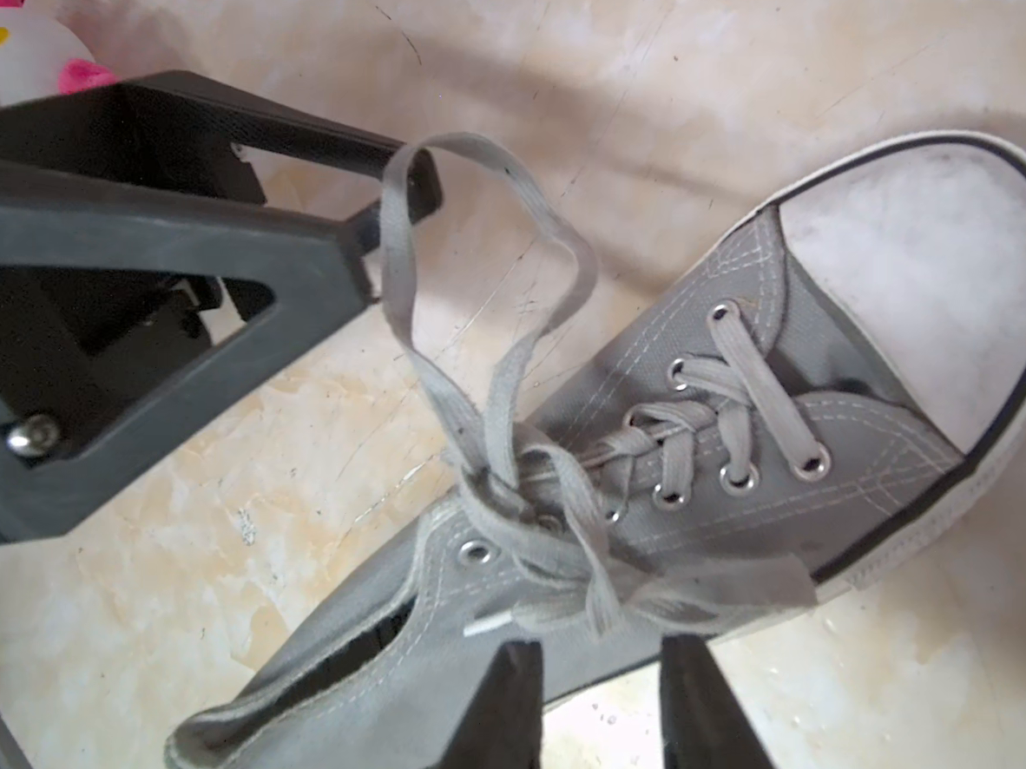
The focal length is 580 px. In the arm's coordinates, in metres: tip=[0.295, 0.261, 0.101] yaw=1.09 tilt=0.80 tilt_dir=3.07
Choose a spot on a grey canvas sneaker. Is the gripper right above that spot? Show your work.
Grey canvas sneaker: pixel (810, 405)
Spot straight below the gripper: (709, 609)
Error right in the picture ≈ 0.035 m
Error up in the picture ≈ 0.049 m
Picture right, in the arm's axes = (cos(yaw), sin(yaw)) = (cos(1.09), sin(1.09)) = (0.462, 0.887)
Picture up, in the arm's axes = (-sin(yaw), cos(yaw)) = (-0.887, 0.462)
Move = error right · picture right + error up · picture up = 0.035 · (0.462, 0.887) + 0.049 · (-0.887, 0.462) = (-0.027, 0.054) m
Goal = tip + move = (0.295, 0.261) + (-0.027, 0.054) = (0.268, 0.315) m
Length of the move = √((-0.027)² + 0.054²) = 0.060 m
Lined up (within 0.02 m)? 0.060 ≥ 0.02, so no
